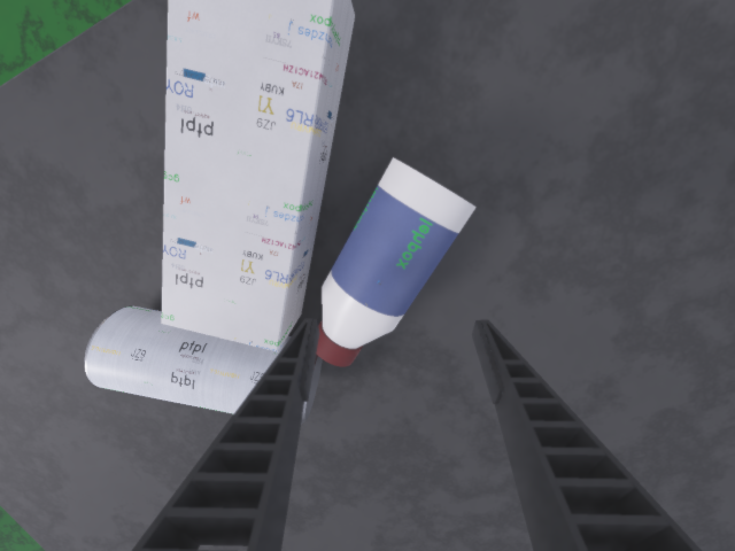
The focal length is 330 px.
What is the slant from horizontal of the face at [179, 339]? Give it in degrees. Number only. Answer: 61
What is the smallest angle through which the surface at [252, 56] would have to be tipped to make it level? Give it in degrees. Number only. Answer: 0
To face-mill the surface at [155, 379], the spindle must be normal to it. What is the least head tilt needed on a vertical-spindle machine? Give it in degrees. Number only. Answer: 5
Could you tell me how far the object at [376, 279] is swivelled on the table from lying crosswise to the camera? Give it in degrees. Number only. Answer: 61
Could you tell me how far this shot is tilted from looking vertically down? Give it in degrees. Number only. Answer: 19
